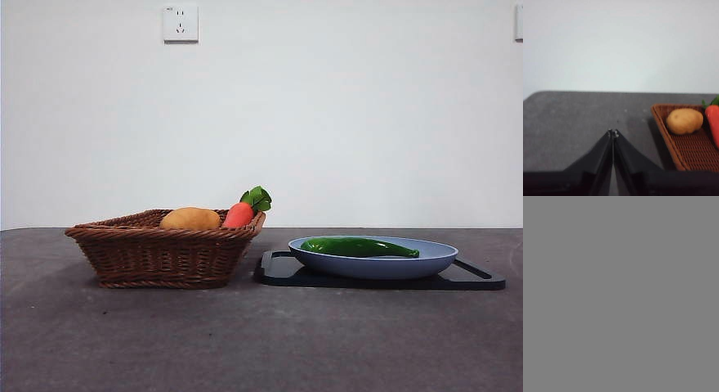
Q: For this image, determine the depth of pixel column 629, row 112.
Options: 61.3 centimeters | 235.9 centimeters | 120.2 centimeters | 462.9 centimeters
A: 61.3 centimeters
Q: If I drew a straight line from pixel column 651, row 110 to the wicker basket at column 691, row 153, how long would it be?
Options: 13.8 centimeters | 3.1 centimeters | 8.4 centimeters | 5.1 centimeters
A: 13.8 centimeters
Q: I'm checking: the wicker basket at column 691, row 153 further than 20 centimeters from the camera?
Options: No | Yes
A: Yes
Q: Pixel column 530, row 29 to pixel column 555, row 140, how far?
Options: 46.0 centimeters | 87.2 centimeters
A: 46.0 centimeters
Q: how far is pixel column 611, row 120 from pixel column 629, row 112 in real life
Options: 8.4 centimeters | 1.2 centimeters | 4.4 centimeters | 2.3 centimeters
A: 8.4 centimeters
